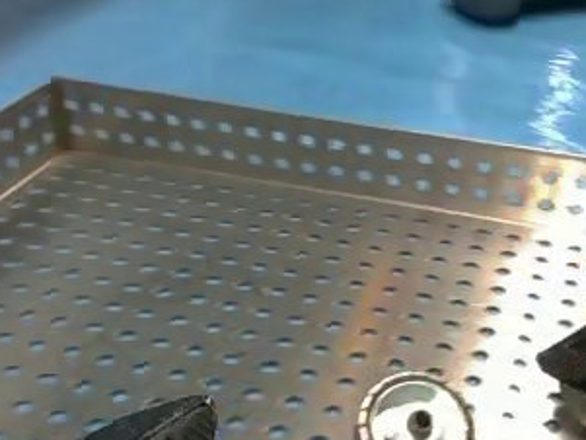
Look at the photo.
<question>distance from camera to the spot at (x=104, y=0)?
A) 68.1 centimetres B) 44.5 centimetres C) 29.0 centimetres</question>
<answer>A</answer>
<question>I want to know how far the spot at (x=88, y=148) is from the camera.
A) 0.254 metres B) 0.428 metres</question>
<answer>B</answer>
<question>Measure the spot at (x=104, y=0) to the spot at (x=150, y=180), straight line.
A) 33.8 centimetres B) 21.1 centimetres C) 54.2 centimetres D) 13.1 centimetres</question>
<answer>A</answer>
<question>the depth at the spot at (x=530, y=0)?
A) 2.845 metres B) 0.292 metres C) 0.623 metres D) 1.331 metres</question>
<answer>C</answer>
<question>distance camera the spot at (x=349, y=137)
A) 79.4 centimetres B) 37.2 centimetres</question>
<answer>B</answer>
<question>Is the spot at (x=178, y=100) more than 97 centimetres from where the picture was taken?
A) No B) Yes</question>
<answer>A</answer>
